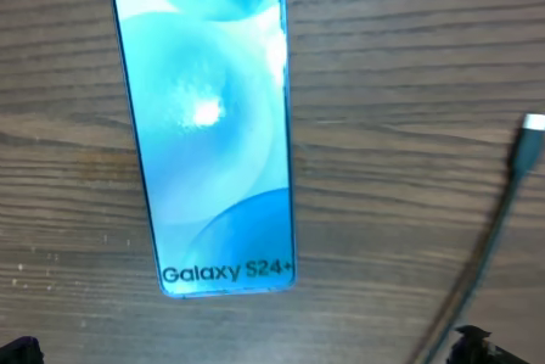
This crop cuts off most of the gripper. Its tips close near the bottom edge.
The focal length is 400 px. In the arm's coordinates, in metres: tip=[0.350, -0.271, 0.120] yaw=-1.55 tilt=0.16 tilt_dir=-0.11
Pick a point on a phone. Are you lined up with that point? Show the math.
Phone: pixel (203, 46)
Where the gripper would land: (230, 220)
Gap right in the image ≈ -0.012 m
Gap up in the image ≈ 0.082 m
Image right, in the arm's axes = (cos(yaw), sin(yaw)) = (cos(-1.55), sin(-1.55)) = (0.021, -1.000)
Image up, in the arm's axes = (-sin(yaw), cos(yaw)) = (1.000, 0.021)
Move = gap right × image right + gap up × image up = -0.012 × (0.021, -1.000) + 0.082 × (1.000, 0.021) = (0.082, 0.014) m
Target = tip + move = (0.350, -0.271) + (0.082, 0.014) = (0.432, -0.257) m
Length of the move = √(0.082² + 0.014²) = 0.083 m
Lined up (within 0.02 m)? 0.083 ≥ 0.02, so no
